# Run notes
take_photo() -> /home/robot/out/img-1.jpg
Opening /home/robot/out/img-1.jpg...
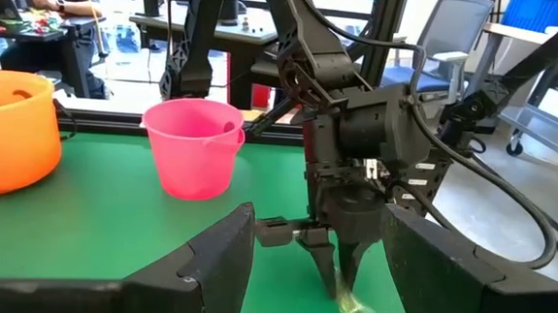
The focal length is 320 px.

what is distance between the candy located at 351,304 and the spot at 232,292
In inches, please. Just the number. 12.4
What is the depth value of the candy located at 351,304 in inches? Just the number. 13.8
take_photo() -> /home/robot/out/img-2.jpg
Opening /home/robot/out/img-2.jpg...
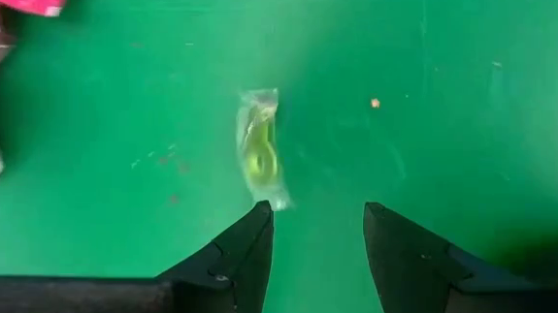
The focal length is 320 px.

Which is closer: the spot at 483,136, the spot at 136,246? spot at 483,136
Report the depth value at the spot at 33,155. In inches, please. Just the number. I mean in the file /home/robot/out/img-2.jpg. 8.2
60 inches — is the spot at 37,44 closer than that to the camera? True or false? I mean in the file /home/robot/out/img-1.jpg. false
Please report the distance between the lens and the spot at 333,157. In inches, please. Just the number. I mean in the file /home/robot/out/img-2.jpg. 7.7
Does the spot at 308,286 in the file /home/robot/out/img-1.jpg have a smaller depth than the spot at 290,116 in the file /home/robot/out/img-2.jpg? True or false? false
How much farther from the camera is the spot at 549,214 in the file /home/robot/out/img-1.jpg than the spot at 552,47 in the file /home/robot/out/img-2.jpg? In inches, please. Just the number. 70.1
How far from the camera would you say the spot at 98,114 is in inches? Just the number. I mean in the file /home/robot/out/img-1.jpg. 26.0
